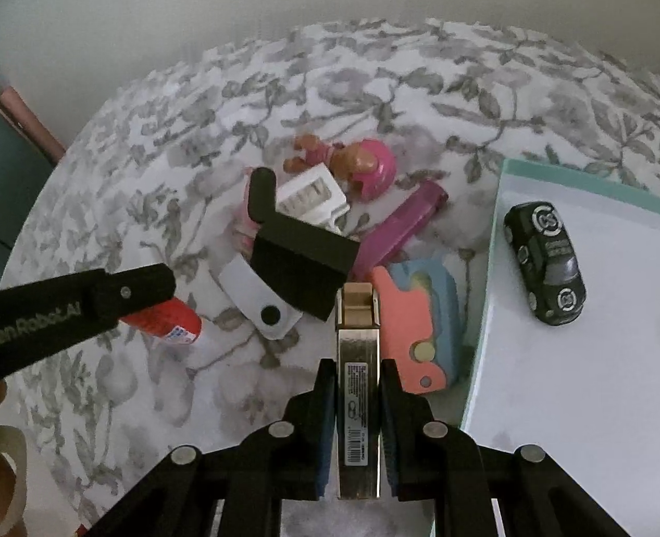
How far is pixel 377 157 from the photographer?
18.8cm

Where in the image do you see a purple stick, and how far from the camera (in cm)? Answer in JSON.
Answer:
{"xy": [402, 230], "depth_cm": 18.7}

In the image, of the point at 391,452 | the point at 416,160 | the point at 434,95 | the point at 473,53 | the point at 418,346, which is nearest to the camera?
the point at 391,452

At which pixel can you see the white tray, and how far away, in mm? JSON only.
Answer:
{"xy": [607, 401], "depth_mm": 113}

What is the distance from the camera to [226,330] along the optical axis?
200 mm

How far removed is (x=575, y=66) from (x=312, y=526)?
0.470m

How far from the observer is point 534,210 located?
0.144 metres

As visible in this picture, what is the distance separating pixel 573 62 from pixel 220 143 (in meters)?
0.401

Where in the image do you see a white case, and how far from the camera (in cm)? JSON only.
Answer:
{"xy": [258, 300], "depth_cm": 15.2}

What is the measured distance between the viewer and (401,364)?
14.2 centimetres

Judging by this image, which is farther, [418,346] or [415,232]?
[415,232]

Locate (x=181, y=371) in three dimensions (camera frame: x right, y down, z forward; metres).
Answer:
(-0.104, 0.070, 0.197)

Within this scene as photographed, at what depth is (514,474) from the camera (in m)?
0.056

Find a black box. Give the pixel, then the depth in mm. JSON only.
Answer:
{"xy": [299, 264], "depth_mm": 154}

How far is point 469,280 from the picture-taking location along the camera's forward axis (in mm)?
170

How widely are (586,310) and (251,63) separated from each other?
18.23 inches

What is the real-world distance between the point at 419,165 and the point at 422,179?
13 millimetres

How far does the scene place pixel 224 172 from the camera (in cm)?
27.0

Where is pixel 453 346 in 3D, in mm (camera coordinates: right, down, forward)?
(59, 37, 142)

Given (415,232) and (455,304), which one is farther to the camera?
(415,232)

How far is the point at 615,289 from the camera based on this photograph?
13.5 centimetres

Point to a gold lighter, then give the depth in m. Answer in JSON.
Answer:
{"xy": [358, 374], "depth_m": 0.102}

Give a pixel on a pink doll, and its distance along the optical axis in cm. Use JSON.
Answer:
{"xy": [362, 161], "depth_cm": 18.3}
